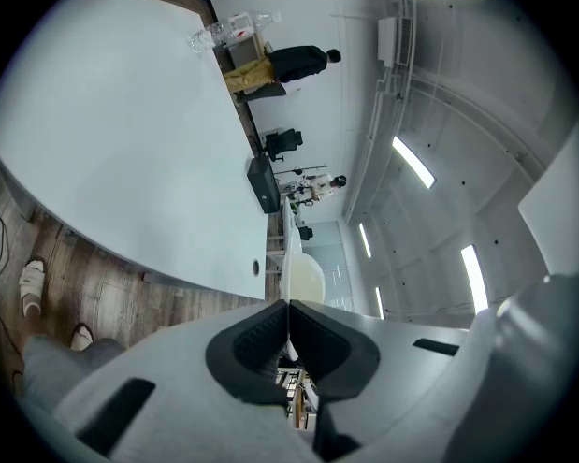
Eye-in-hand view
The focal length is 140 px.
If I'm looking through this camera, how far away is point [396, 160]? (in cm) 272.5 cm.
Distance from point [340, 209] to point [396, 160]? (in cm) 240.0 cm.
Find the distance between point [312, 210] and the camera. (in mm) 4753 mm.
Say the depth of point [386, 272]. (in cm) 362.7 cm.
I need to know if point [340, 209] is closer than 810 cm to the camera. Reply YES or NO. YES.
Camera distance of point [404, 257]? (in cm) 303.4 cm.
